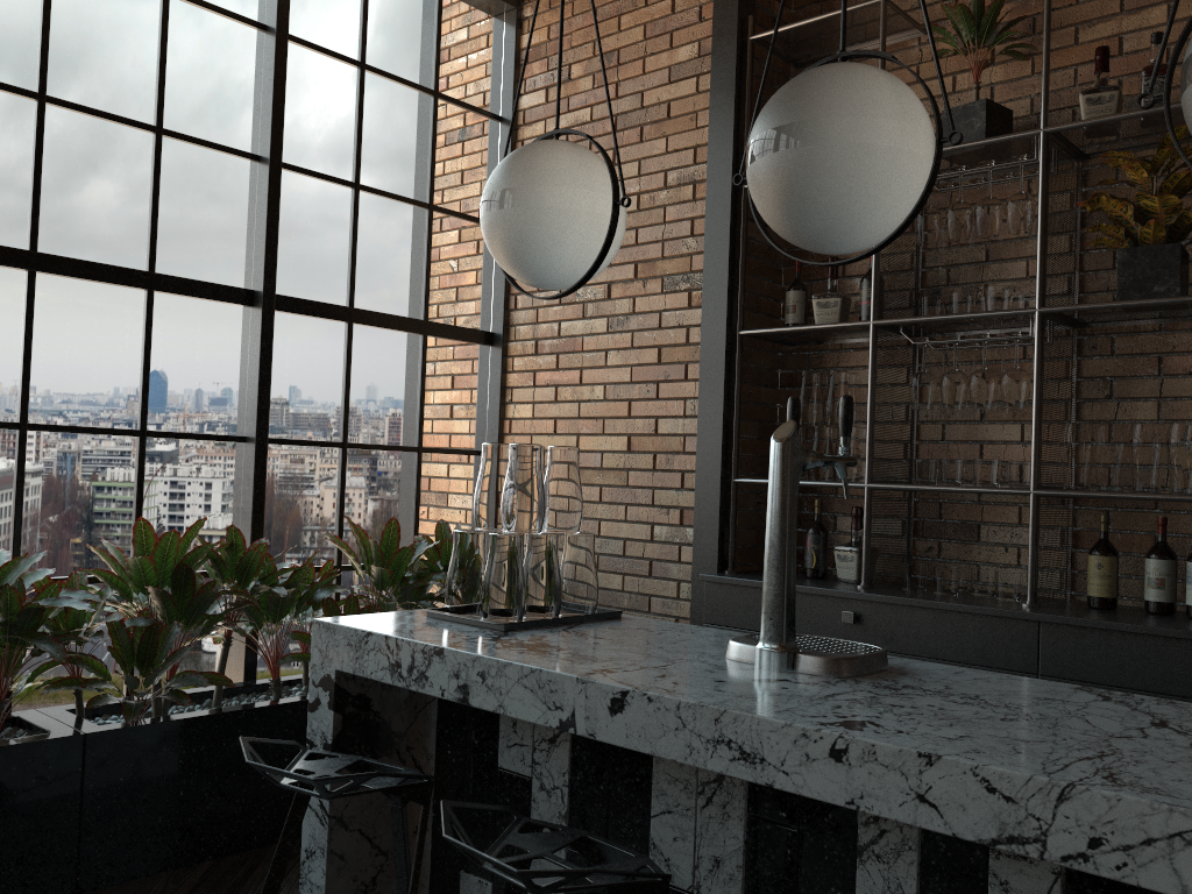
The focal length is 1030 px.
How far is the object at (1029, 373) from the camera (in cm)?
347.0
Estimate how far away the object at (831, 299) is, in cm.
389.6
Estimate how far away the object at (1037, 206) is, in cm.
348.7
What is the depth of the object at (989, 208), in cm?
343.3
